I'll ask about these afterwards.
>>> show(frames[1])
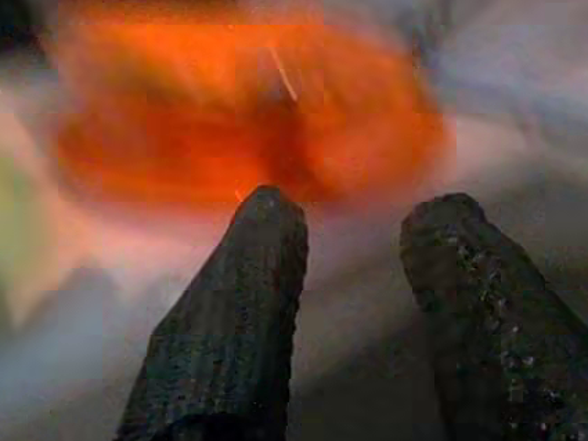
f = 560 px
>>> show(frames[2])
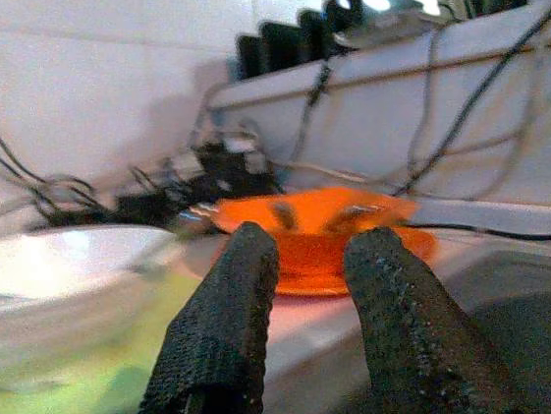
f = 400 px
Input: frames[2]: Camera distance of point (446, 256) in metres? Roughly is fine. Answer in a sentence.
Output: Its depth is about 0.39 m.
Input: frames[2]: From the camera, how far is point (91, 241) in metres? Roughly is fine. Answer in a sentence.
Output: It's roughly 0.30 m from the lens.
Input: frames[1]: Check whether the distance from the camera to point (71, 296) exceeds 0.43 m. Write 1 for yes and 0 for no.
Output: 0
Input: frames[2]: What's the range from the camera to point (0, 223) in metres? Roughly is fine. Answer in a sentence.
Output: I'd estimate 0.65 m.
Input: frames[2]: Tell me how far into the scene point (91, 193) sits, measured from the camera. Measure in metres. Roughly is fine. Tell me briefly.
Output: 0.71 m, roughly.
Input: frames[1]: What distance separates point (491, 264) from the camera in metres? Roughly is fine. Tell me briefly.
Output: 0.08 m.
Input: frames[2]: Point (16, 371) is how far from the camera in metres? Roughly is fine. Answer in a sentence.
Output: The camera is 0.19 m from point (16, 371).
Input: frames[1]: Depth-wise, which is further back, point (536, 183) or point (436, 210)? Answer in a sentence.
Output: It would be point (536, 183).
